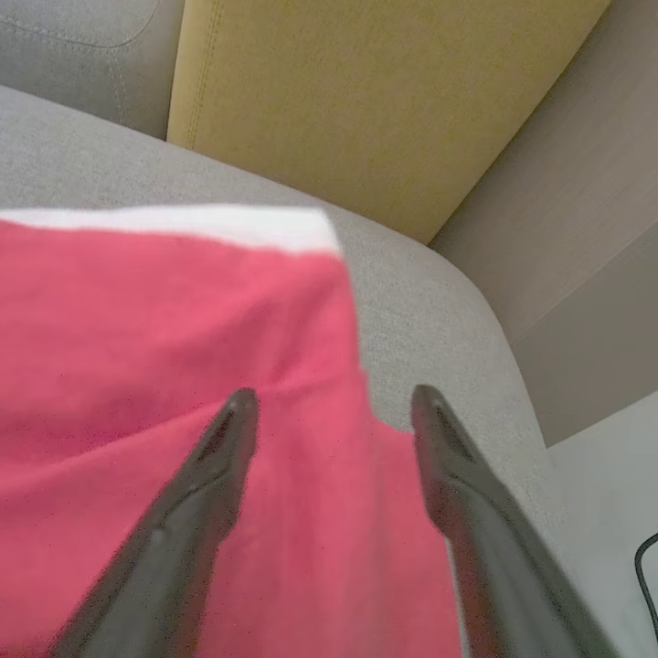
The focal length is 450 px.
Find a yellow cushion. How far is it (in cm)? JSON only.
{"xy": [361, 99], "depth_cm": 37.1}
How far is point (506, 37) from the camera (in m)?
0.339
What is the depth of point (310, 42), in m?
0.336
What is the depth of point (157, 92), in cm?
45.4
